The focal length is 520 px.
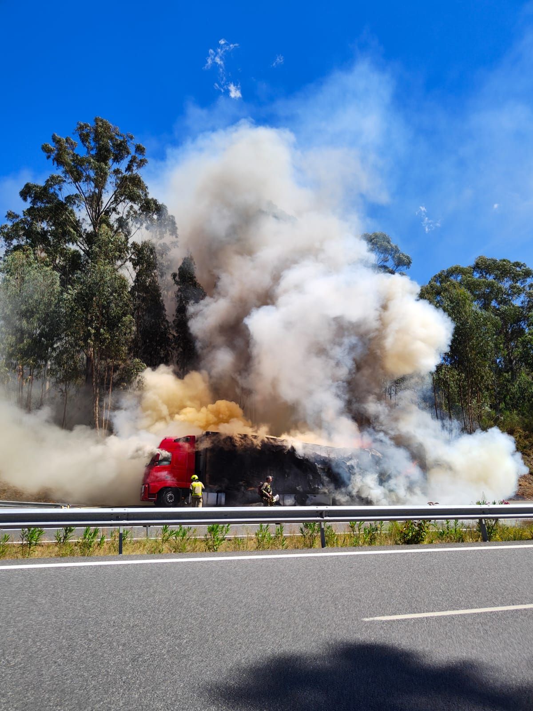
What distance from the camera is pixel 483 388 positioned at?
135ft

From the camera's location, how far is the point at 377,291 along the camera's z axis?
1024 inches

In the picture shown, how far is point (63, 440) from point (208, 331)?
38.5 ft

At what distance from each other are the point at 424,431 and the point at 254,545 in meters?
17.3

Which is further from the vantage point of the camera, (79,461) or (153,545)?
(79,461)

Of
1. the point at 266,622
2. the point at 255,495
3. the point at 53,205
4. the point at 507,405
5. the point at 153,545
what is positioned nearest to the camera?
the point at 266,622

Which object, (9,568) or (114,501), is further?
(114,501)

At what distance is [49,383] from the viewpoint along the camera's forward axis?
39000 mm

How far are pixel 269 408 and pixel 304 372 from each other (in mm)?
3368

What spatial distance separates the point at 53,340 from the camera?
33344 millimetres

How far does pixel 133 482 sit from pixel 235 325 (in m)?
10.8

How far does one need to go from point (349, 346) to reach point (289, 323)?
323cm

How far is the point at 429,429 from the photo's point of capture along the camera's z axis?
81.7 feet

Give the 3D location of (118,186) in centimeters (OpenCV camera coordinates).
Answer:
(-1146, -1308, 4028)

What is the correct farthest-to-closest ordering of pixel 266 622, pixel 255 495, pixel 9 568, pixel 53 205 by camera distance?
pixel 53 205 → pixel 255 495 → pixel 9 568 → pixel 266 622

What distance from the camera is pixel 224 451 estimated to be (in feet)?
66.5

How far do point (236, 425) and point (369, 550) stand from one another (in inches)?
765

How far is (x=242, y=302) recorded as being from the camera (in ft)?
102

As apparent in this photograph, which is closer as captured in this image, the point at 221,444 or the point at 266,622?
the point at 266,622

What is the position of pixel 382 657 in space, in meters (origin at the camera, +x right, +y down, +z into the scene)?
(0.89, 2.30, 3.96)

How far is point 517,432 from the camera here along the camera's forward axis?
42.1 meters

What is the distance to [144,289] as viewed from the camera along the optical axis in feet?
127

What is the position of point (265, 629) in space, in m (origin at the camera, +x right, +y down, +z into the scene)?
(-0.01, 2.34, 4.44)
